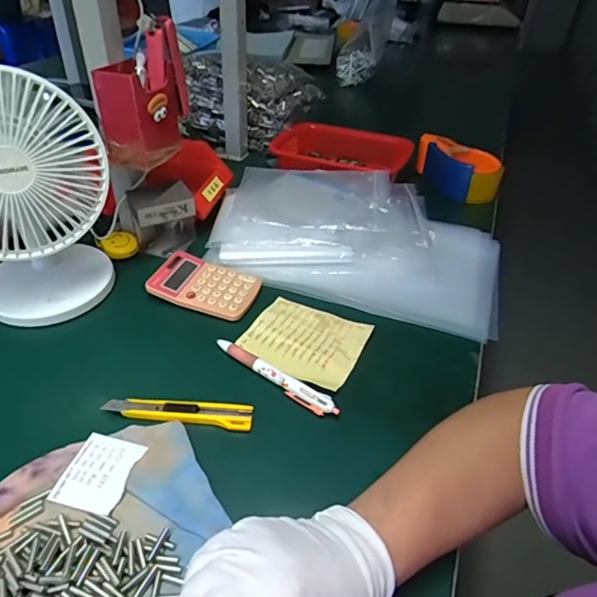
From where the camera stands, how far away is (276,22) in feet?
6.77

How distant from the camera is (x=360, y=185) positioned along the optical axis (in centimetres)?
66.9

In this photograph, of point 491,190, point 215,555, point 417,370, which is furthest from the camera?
point 491,190

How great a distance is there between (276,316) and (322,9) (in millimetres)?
2098

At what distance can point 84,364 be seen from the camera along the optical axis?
1.779 feet

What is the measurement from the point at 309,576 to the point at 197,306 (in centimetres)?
33.4

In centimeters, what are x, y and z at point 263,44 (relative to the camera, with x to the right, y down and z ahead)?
(-10.5, -77.0, 145.1)

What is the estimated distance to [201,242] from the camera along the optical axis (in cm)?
65.2

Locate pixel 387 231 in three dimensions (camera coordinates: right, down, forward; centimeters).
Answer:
(11.0, -8.3, 59.1)

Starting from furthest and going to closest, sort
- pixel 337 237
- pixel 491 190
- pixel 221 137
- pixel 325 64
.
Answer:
pixel 325 64, pixel 221 137, pixel 491 190, pixel 337 237

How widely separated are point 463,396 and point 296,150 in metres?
0.54

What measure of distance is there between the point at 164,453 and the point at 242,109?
61.5cm

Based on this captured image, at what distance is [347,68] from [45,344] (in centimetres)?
104.4

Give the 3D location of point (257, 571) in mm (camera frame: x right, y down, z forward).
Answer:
(-21, 136, 238)

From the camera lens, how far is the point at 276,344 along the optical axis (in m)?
0.50

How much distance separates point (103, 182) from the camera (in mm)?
466

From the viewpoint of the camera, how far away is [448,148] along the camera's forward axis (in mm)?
773

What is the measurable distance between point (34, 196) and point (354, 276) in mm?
346

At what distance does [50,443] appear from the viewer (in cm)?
51.1

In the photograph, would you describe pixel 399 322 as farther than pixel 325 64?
No

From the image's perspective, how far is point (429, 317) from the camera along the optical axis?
0.53m

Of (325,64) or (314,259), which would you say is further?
(325,64)

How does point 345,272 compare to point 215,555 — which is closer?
point 215,555
